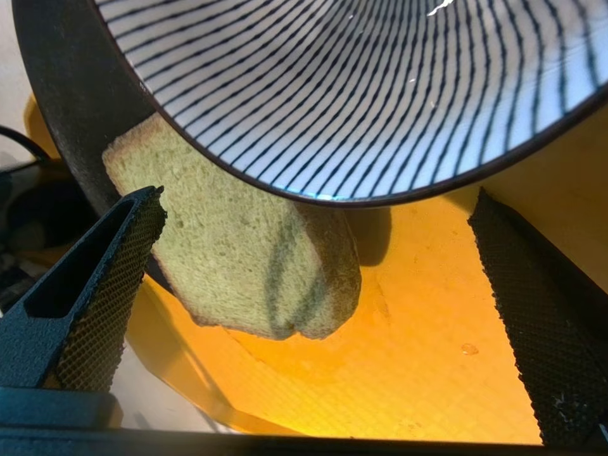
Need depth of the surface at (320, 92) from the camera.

The camera is 0.098 meters from the surface at (320, 92).

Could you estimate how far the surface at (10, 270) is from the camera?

About 0.229 meters.

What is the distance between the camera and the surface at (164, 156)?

It's roughly 0.162 meters from the lens.

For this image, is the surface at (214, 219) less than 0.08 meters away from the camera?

no

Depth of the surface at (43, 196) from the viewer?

Around 0.245 meters.

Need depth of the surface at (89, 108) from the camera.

Somewhere near 0.200 meters.

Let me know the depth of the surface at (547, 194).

About 0.106 meters.

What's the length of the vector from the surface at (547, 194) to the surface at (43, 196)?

0.266 meters

